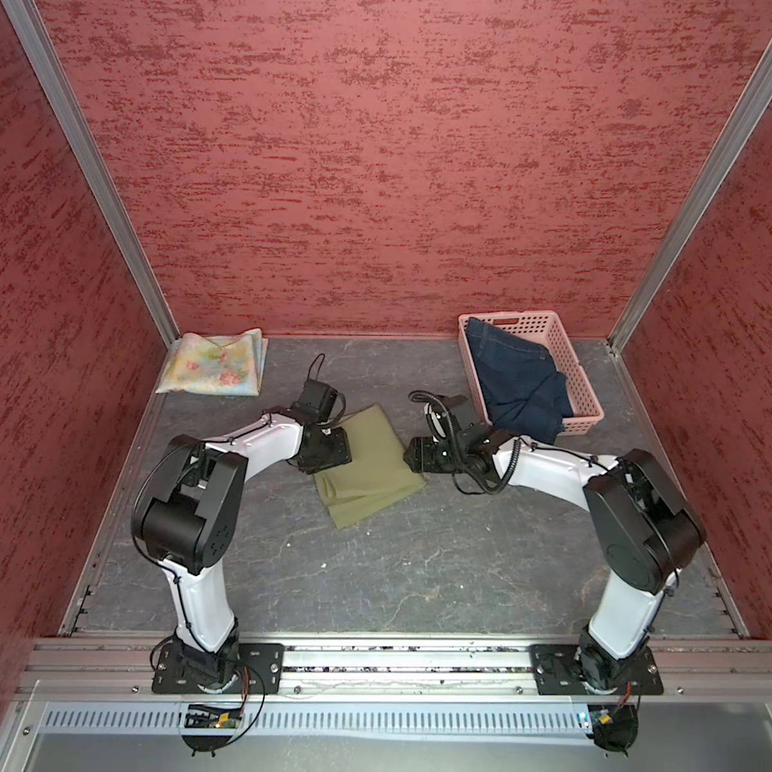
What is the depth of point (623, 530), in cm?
48.8
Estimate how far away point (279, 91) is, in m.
0.81
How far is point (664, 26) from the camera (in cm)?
74.5
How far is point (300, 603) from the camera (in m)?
0.82
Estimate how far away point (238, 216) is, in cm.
100.0
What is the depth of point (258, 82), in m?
0.80
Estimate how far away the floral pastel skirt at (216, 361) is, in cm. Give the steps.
Edge pixels: (165, 361), (266, 361)
True span ≈ 23.9 cm
Span in the image = 266 − 165 = 101 px
Focal length ≈ 470 px
Distance = focal length × true span / span in the image = 470 × 23.9 / 101 = 111.2 cm
